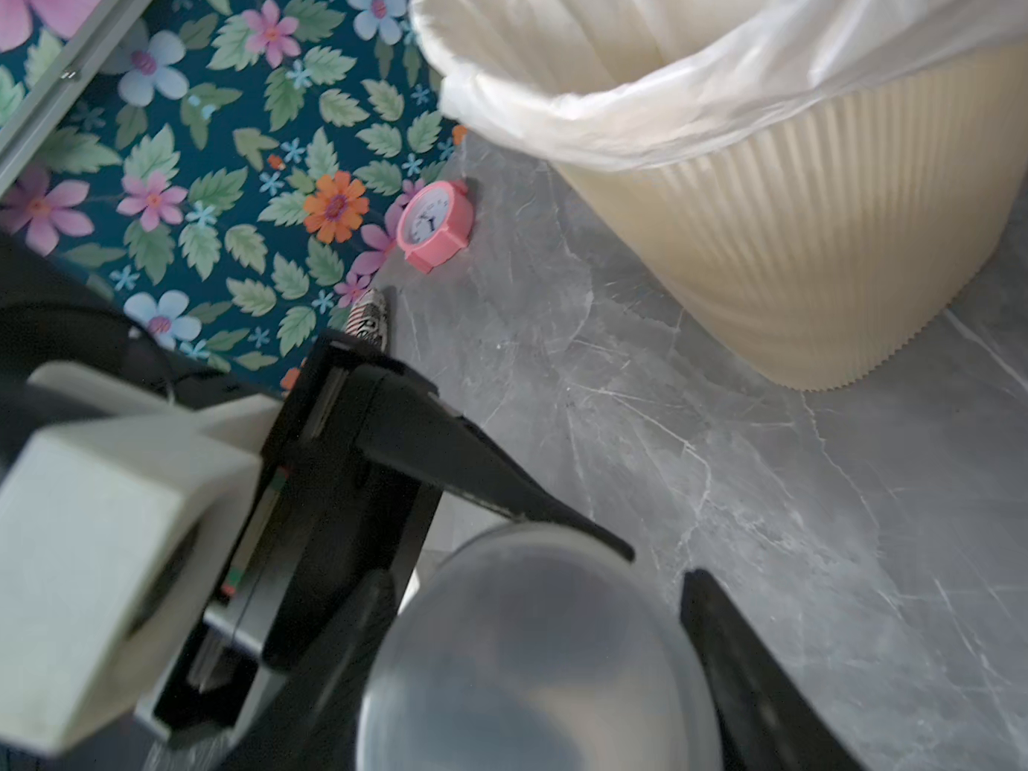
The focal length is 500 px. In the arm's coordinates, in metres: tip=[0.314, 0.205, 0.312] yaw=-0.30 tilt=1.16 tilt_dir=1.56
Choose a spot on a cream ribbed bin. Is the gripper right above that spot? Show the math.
Cream ribbed bin: pixel (814, 237)
Going straight down, the gripper lands at: (526, 599)
Gap right in the image ≈ 0.074 m
Gap up in the image ≈ 0.127 m
Image right, in the arm's axes = (cos(yaw), sin(yaw)) = (cos(-0.30), sin(-0.30)) = (0.955, -0.296)
Image up, in the arm's axes = (-sin(yaw), cos(yaw)) = (0.296, 0.955)
Move = gap right · image right + gap up · image up = 0.074 · (0.955, -0.296) + 0.127 · (0.296, 0.955) = (0.108, 0.099) m
Target = tip + move = (0.314, 0.205) + (0.108, 0.099) = (0.422, 0.304) m
Distance to move = √(0.108² + 0.099²) = 0.147 m
Lined up (within 0.02 m)? 0.147 ≥ 0.02, so no
